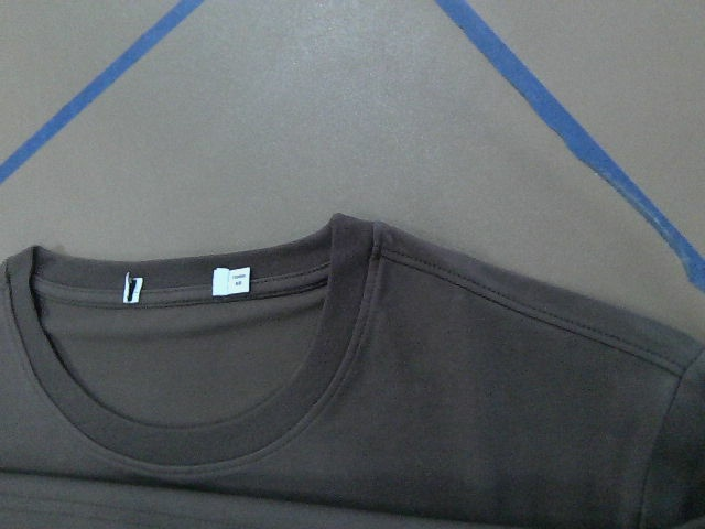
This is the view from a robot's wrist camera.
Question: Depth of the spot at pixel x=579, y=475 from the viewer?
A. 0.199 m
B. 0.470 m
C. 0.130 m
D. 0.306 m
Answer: A

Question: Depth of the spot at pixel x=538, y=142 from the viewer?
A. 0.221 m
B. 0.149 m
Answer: A

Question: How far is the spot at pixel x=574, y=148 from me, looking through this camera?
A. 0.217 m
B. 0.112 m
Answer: A

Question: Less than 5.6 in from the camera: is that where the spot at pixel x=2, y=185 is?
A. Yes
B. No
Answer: B

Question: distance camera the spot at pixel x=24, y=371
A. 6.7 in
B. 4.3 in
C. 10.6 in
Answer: C

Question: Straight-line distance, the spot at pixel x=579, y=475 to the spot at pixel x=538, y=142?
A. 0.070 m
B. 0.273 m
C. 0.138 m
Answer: C

